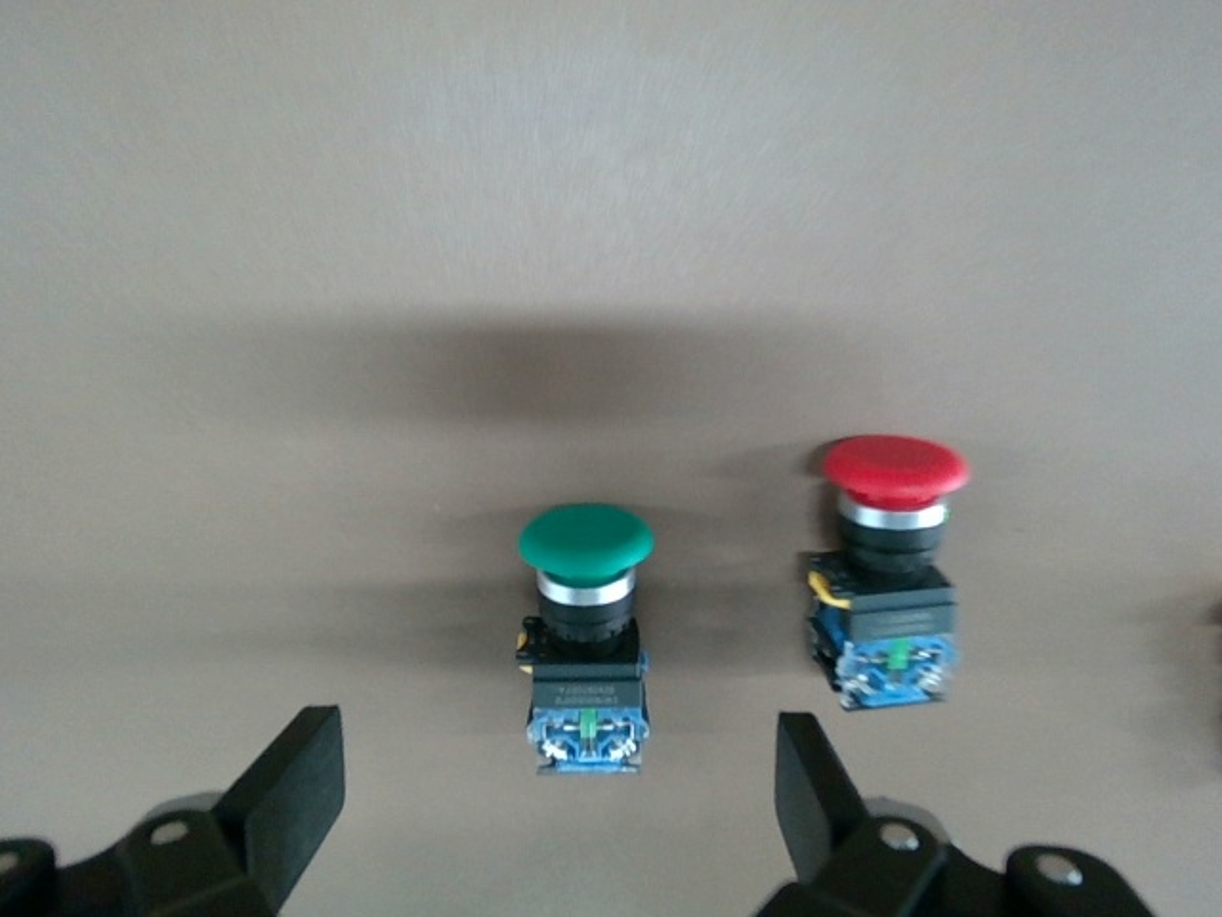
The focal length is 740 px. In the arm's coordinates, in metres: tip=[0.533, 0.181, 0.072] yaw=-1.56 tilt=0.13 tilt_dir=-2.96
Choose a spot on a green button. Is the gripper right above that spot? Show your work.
Green button: pixel (589, 640)
Where the gripper would land: (572, 625)
Gap right in the picture ≈ 0.004 m
Gap up in the picture ≈ -0.005 m
Picture right, in the arm's axes = (cos(yaw), sin(yaw)) = (cos(-1.56), sin(-1.56)) = (0.011, -1.000)
Picture up, in the arm's axes = (-sin(yaw), cos(yaw)) = (1.000, 0.011)
Move = gap right × picture right + gap up × picture up = 0.004 × (0.011, -1.000) + (-0.005) × (1.000, 0.011) = (-0.005, -0.004) m
Goal = tip + move = (0.533, 0.181) + (-0.005, -0.004) = (0.528, 0.177) m
Distance to move = √((-0.005)² + (-0.004)²) = 0.006 m
Lined up (within 0.02 m)? 0.006 < 0.02, so yes
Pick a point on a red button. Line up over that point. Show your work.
Red button: pixel (890, 574)
Where the gripper would land: (572, 625)
Gap right in the picture ≈ 0.092 m
Gap up in the picture ≈ 0.014 m
Picture right, in the arm's axes = (cos(yaw), sin(yaw)) = (cos(-1.56), sin(-1.56)) = (0.011, -1.000)
Picture up, in the arm's axes = (-sin(yaw), cos(yaw)) = (1.000, 0.011)
Move = gap right × picture right + gap up × picture up = 0.092 × (0.011, -1.000) + 0.014 × (1.000, 0.011) = (0.015, -0.092) m
Goal = tip + move = (0.533, 0.181) + (0.015, -0.092) = (0.548, 0.089) m
Distance to move = √(0.015² + (-0.092)²) = 0.093 m
Lined up to begin with (within 0.02 m)? 0.093 ≥ 0.02, so no
